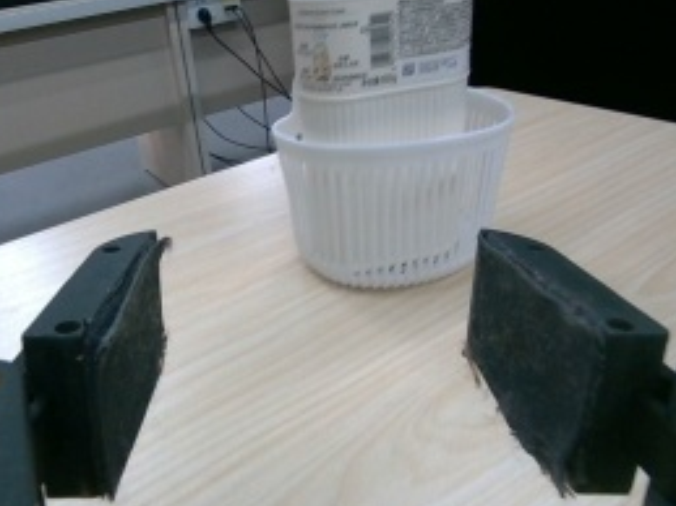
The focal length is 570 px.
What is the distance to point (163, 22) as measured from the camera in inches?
60.95

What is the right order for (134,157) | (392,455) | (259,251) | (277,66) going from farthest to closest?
(134,157)
(277,66)
(259,251)
(392,455)

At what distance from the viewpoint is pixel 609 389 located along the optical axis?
2.97 inches

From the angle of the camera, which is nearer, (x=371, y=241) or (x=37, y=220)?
(x=371, y=241)

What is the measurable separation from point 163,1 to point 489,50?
89.2cm

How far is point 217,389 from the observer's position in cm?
30.5

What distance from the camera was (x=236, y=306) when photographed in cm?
36.3

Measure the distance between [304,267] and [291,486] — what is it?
167 millimetres

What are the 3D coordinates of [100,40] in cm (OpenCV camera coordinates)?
(-65.7, -58.9, 148.1)

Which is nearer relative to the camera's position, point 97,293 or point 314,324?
point 97,293

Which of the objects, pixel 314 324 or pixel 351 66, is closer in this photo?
pixel 351 66

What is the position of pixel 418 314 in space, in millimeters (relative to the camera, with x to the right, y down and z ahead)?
(47, 36, 349)

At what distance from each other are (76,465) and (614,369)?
0.227 feet

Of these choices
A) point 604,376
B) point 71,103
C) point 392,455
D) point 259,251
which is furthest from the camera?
point 71,103

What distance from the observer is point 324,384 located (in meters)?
0.307

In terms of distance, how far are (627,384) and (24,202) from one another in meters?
2.401

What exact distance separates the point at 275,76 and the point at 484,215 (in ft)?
5.206

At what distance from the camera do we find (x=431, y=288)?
1.205 ft

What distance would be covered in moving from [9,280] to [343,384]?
0.268 metres

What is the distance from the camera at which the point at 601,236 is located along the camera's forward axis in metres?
0.404

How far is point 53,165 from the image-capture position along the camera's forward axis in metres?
2.397

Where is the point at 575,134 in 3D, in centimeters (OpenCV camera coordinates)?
(22.4, -11.4, 56.2)

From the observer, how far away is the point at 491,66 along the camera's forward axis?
1359 millimetres
